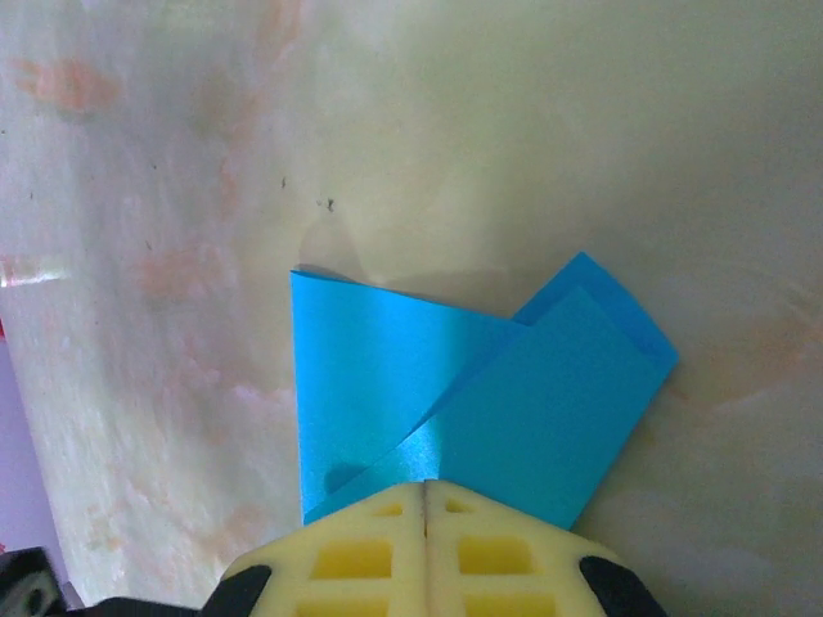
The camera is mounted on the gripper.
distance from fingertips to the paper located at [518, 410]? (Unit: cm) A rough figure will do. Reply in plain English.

roughly 3 cm

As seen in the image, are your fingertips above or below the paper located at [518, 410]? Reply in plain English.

In the image, the fingertips are below the paper located at [518, 410].

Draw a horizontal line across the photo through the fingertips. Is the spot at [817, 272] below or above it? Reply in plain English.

In the photo, the spot at [817, 272] is above the fingertips.

